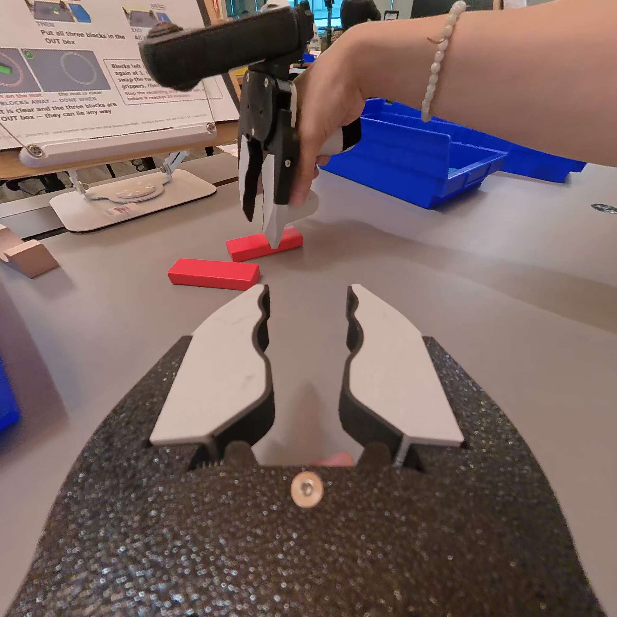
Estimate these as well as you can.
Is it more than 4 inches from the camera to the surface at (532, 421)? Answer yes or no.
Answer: yes
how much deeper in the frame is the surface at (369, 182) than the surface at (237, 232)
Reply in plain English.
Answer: From the viewpoint, the surface at (369, 182) is farther than the surface at (237, 232) by approximately 4.3 inches.
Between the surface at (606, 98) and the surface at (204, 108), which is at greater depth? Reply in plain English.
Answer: Depth comparison of the surface at (606, 98) and the surface at (204, 108): the farther is the surface at (204, 108).
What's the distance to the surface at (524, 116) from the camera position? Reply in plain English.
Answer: The photo places the surface at (524, 116) at a depth of 7.4 inches.
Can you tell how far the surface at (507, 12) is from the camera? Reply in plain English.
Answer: The distance from the camera to the surface at (507, 12) is 6.8 inches.
